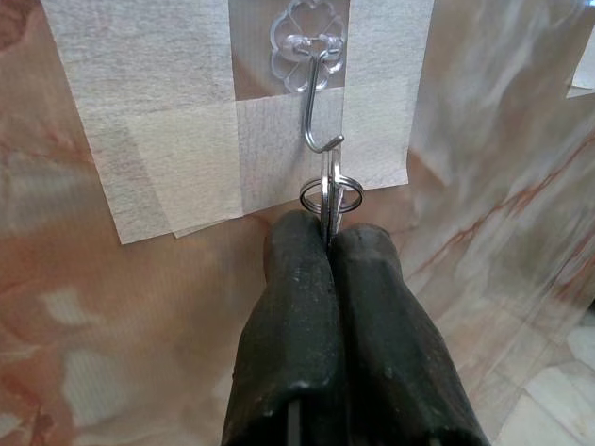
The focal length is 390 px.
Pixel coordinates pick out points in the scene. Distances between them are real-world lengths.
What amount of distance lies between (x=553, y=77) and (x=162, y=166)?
0.607ft

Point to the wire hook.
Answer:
(310,107)

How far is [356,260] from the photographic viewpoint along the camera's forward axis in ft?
0.270

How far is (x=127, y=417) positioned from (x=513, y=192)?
0.226 metres

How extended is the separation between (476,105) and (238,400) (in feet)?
0.485

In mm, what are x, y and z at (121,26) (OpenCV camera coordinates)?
(-36, -40, 77)

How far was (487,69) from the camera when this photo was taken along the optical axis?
0.485 ft

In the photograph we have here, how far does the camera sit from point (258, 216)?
0.121 meters

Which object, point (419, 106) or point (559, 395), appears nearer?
point (419, 106)

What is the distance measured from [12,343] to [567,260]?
0.461 m

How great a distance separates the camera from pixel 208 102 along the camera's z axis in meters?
0.095

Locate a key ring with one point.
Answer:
[331,195]

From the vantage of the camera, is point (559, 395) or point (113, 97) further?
point (559, 395)

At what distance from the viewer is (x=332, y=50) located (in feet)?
0.345

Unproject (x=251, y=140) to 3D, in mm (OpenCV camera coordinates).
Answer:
(-13, -23, 106)

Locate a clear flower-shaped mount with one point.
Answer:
(307, 38)

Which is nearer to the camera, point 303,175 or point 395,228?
point 303,175

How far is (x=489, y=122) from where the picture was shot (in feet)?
0.553

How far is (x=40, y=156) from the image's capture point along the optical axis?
8.1 centimetres

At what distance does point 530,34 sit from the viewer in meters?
0.152
